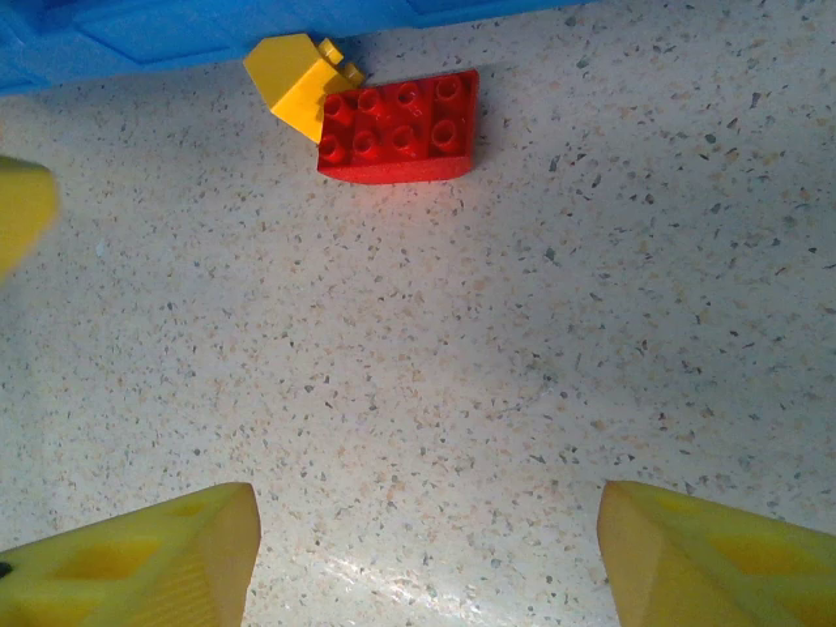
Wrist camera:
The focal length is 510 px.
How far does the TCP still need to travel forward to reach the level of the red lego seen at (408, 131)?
about 12.0 cm
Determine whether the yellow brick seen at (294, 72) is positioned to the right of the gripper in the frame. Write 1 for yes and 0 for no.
0
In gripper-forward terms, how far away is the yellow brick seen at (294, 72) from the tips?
about 14.7 cm
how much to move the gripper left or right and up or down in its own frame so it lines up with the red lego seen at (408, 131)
0.6 cm left, then 5.2 cm up
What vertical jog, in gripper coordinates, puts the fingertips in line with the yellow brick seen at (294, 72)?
7.1 cm up
